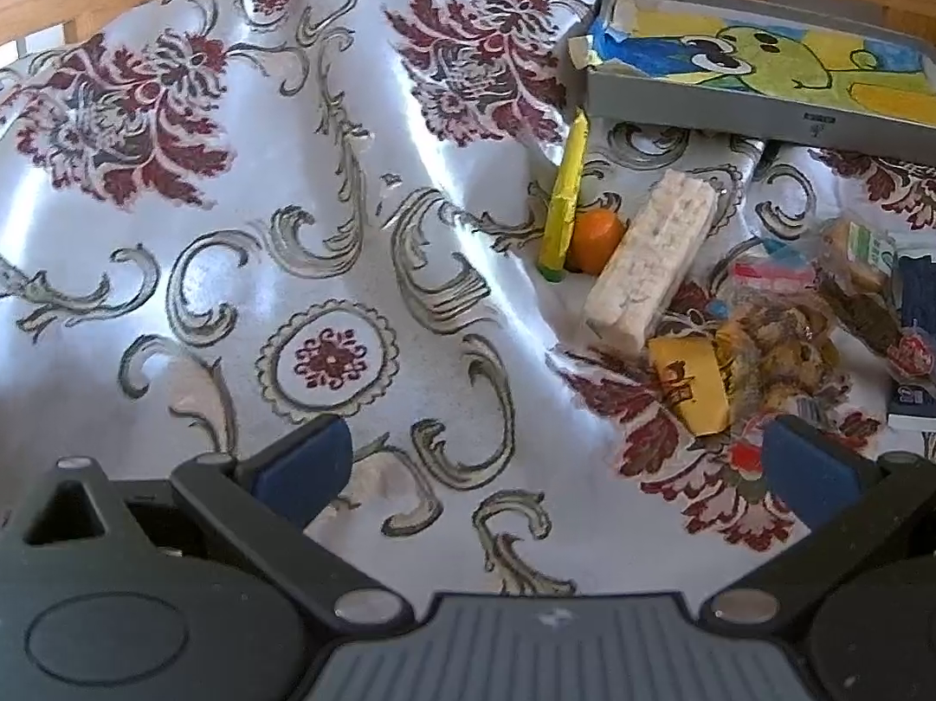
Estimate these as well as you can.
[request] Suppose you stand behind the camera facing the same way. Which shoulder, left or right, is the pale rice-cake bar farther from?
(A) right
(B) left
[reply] B
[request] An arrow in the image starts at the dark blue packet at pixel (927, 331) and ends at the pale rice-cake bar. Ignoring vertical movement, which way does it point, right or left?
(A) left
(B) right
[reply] A
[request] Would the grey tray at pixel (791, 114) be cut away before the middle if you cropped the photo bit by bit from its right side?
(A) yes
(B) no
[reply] A
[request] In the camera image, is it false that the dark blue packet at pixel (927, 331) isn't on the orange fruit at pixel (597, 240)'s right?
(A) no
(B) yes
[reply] B
